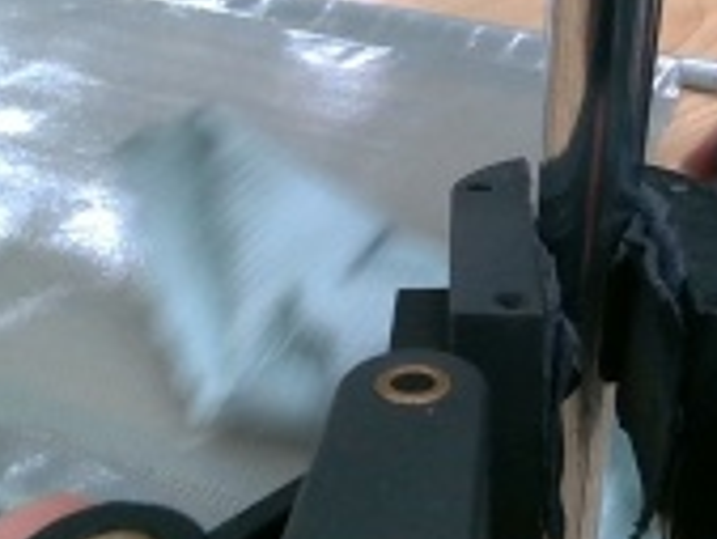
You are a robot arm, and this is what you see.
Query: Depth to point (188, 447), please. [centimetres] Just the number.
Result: 21.3
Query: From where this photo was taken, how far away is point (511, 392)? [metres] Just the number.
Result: 0.079
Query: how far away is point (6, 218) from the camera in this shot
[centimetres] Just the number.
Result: 29.0
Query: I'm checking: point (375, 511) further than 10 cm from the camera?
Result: No
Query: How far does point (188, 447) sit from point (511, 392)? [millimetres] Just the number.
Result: 146
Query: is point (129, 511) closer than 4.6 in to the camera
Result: Yes
